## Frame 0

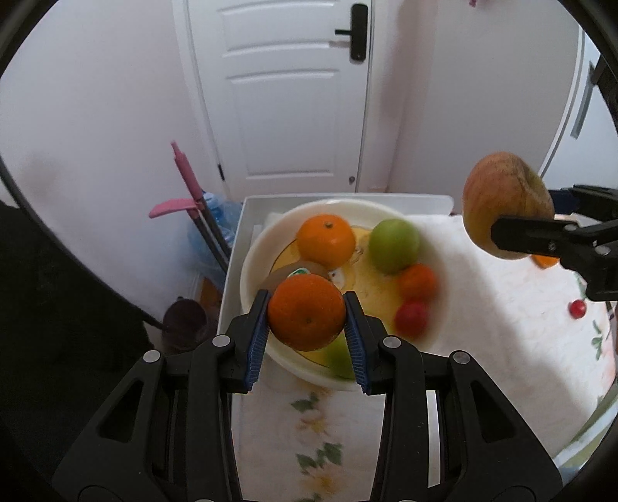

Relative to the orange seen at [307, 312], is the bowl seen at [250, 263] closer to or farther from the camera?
farther
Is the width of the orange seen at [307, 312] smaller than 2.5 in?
yes
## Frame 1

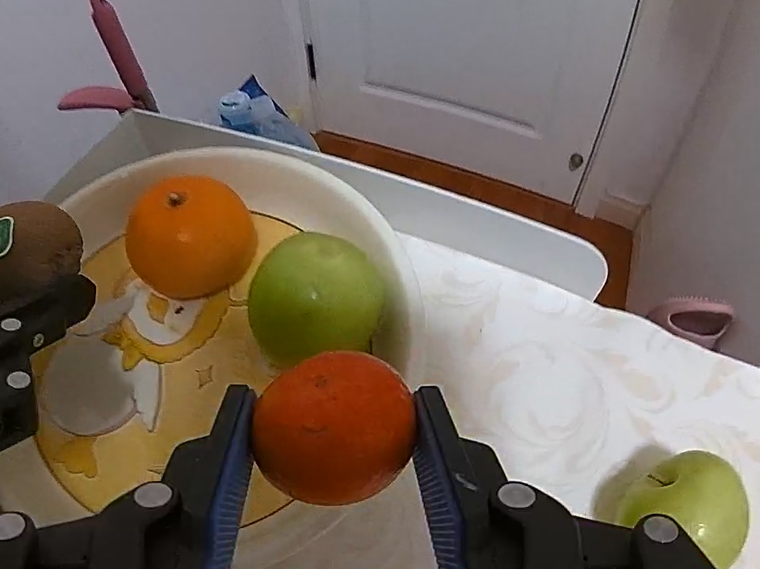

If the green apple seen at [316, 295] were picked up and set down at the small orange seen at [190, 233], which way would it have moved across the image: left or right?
left
